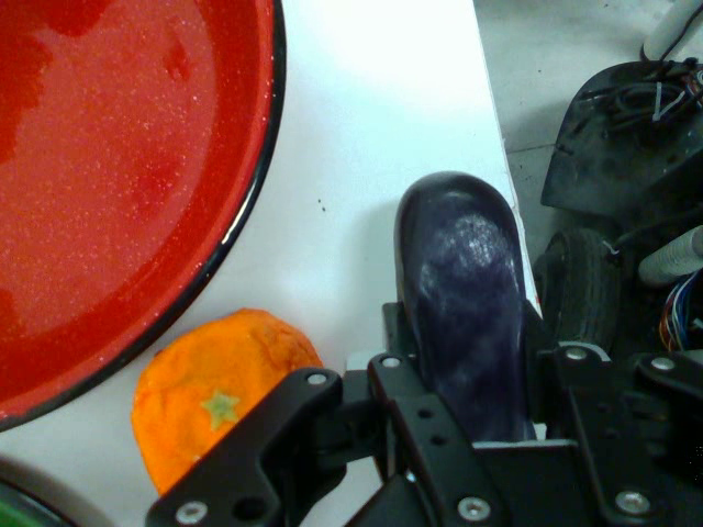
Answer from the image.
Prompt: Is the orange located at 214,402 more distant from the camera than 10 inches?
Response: nope

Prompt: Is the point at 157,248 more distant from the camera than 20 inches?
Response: nope

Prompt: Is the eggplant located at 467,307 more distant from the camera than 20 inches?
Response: nope

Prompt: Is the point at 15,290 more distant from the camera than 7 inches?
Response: yep

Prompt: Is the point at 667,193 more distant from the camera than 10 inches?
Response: yep

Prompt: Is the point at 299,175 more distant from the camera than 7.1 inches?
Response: yep

